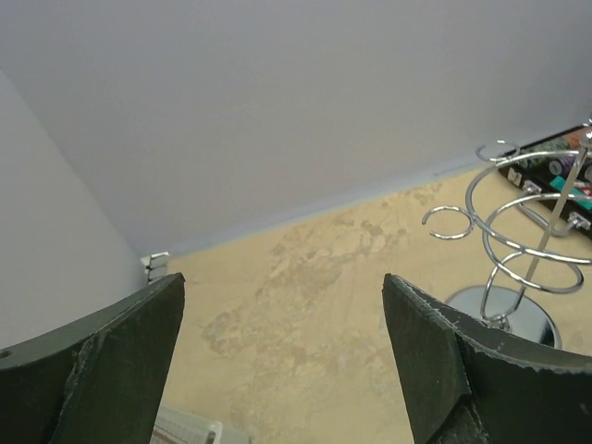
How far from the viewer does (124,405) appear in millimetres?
97

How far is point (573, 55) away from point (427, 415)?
0.824m

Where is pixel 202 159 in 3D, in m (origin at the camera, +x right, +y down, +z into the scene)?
(-0.175, -0.115, 0.632)

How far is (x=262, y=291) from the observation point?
0.611 meters

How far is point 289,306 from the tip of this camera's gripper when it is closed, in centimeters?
44.4

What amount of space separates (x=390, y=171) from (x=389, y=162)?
2.4cm

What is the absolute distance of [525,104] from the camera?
2.330 ft

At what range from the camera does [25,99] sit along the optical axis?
1.685ft

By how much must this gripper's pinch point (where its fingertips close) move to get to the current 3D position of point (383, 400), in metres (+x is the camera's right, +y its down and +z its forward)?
(0.111, 0.197, 0.302)

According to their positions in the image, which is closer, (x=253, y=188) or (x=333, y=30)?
(x=333, y=30)

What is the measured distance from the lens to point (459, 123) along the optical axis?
0.704 metres

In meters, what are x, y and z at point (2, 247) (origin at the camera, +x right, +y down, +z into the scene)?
(-0.337, 0.025, 0.401)

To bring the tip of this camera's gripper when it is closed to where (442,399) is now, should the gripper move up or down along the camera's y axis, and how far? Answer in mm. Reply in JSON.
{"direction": "down", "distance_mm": 19}

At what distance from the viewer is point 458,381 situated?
8.0 centimetres

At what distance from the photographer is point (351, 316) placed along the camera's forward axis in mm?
544

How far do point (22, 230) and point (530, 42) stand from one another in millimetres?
839

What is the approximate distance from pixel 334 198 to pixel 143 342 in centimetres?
65.0

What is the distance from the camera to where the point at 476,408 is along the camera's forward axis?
0.072 m

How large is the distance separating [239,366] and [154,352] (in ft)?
1.435

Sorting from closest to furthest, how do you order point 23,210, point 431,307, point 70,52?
point 431,307 → point 23,210 → point 70,52

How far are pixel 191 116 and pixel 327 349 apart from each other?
41.9 centimetres

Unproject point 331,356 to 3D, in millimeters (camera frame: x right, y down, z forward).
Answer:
(42, 185, 505)

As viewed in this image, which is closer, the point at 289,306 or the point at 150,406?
the point at 150,406

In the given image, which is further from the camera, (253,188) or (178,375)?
(253,188)

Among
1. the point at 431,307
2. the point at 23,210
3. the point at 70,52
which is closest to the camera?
the point at 431,307

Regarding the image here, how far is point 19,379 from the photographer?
61 mm

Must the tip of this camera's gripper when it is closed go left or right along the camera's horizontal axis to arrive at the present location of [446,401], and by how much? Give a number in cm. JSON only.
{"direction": "right", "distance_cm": 4.3}
